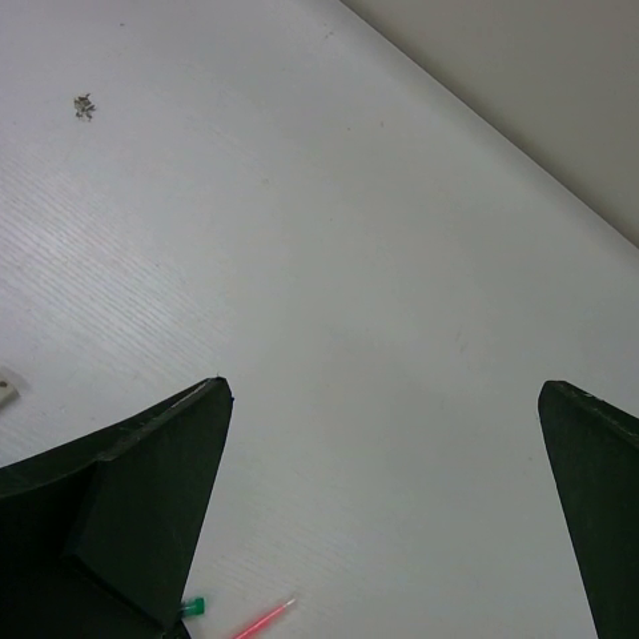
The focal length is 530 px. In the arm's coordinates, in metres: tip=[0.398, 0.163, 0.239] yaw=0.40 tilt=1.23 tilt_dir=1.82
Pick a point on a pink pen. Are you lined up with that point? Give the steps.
Pink pen: pixel (269, 618)
Spot straight below the gripper: (253, 456)
Error right in the picture ≈ 0.018 m
Error up in the picture ≈ -0.100 m
Picture right, in the arm's axes = (cos(yaw), sin(yaw)) = (cos(0.40), sin(0.40)) = (0.921, 0.389)
Picture up, in the arm's axes = (-sin(yaw), cos(yaw)) = (-0.389, 0.921)
Move = error right * picture right + error up * picture up = 0.018 * (0.921, 0.389) + (-0.100) * (-0.389, 0.921) = (0.055, -0.085) m
Goal = tip + move = (0.398, 0.163) + (0.055, -0.085) = (0.453, 0.078) m
Distance to move = sqrt(0.055^2 + (-0.085)^2) = 0.101 m
Lined up (within 0.02 m)? 0.101 >= 0.02, so no
